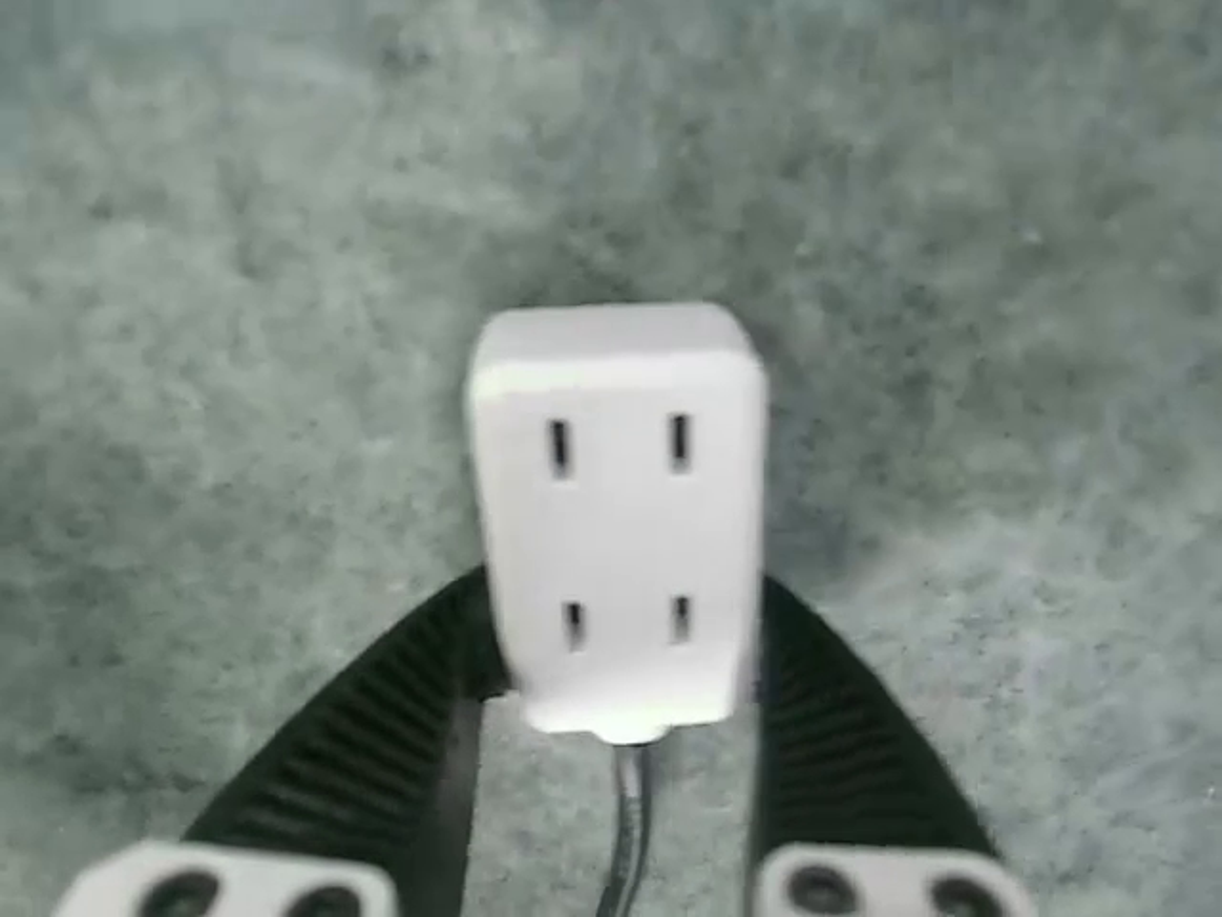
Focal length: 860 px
check: width of the small white plug at (617, 419) < 7 centimetres? Answer yes or no.
Answer: Yes
Could you estimate how far the small white plug at (617, 419) is from the camera? Roughly is fine. Write numbers in words.
Answer: Nine centimetres
